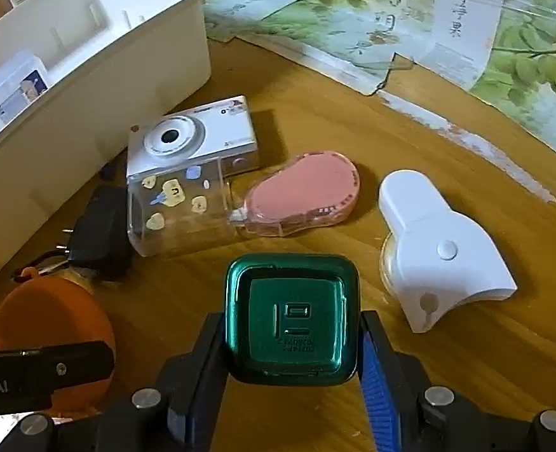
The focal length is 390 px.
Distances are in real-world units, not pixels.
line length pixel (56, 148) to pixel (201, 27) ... 13.6 centimetres
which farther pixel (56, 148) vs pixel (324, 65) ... pixel (324, 65)
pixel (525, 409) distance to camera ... 16.2 centimetres
